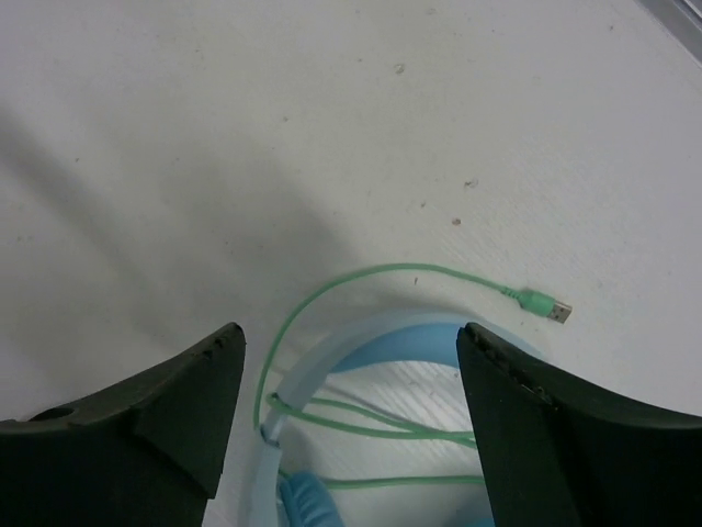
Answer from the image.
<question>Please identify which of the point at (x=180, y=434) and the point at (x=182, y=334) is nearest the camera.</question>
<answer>point at (x=180, y=434)</answer>
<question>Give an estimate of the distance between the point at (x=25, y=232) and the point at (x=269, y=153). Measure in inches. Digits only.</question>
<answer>6.1</answer>
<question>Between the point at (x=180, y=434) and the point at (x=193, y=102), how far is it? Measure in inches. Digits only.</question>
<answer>9.2</answer>
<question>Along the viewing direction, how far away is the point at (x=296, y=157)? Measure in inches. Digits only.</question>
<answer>10.8</answer>
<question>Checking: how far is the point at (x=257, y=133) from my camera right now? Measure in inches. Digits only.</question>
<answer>10.7</answer>
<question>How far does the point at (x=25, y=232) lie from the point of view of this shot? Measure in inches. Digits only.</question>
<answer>10.1</answer>
